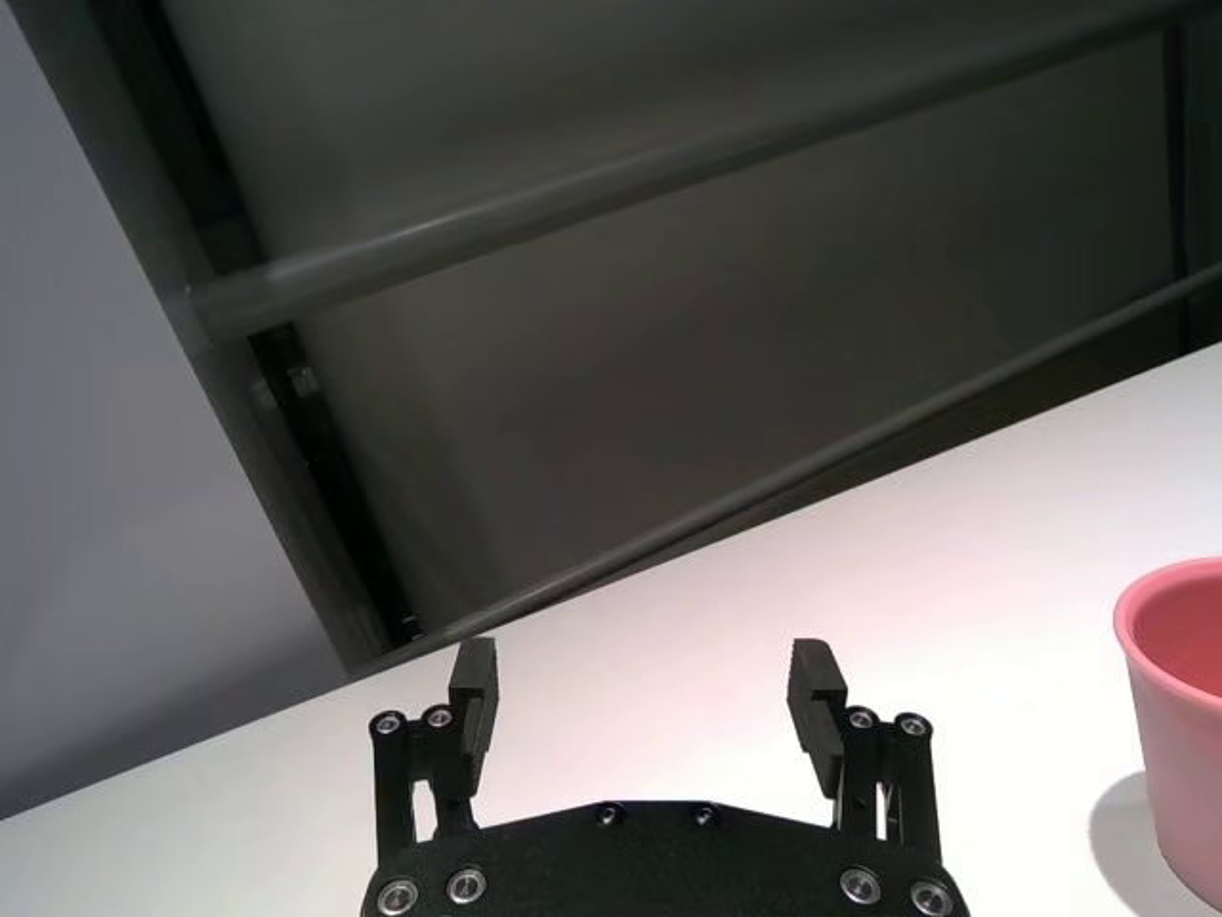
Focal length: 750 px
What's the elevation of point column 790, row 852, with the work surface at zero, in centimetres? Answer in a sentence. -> Relative to the work surface, the height of point column 790, row 852 is 14.2 centimetres.
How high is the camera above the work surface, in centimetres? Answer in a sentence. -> The camera is 23.3 centimetres above the work surface.
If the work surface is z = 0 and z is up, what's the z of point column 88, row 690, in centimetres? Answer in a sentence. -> Relative to the work surface, the height of point column 88, row 690 is 4.2 centimetres.
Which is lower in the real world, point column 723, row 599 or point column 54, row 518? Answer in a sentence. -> Of point column 723, row 599 and point column 54, row 518, point column 723, row 599 is lower.
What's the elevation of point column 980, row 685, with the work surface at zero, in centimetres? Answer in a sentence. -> Point column 980, row 685 is 0.0 centimetres above the work surface.
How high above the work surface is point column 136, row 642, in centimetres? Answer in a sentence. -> Relative to the work surface, the height of point column 136, row 642 is 5.9 centimetres.
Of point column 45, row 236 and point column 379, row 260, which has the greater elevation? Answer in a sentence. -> Of point column 45, row 236 and point column 379, row 260, point column 45, row 236 is higher.
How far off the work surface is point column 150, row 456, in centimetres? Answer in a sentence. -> Measured up from the work surface, point column 150, row 456 is at 16.3 centimetres.
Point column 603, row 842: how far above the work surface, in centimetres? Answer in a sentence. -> Relative to the work surface, the height of point column 603, row 842 is 14.9 centimetres.
